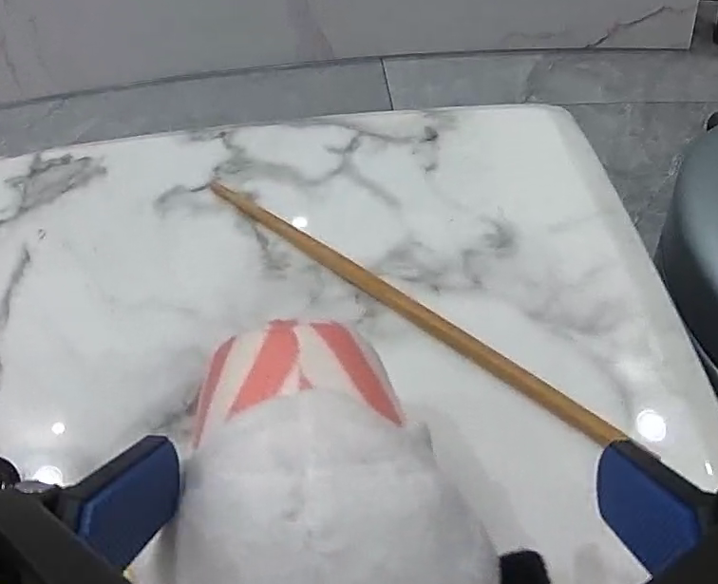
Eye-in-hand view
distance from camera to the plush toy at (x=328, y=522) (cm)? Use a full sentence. The plush toy at (x=328, y=522) lies at roughly 13.6 centimeters from the camera.
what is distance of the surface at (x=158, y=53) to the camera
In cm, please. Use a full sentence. In camera coordinates, the surface at (x=158, y=53) has a depth of 119.4 centimeters.
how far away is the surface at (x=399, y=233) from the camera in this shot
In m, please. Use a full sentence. The distance between the lens and the surface at (x=399, y=233) is 0.297 meters.
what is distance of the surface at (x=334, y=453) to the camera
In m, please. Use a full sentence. From the lens, the surface at (x=334, y=453) is about 0.147 meters away.
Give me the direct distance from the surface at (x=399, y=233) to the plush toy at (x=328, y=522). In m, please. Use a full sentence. A straight line from the surface at (x=399, y=233) to the plush toy at (x=328, y=522) would be 0.177 meters long.
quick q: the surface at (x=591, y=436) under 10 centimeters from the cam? nope
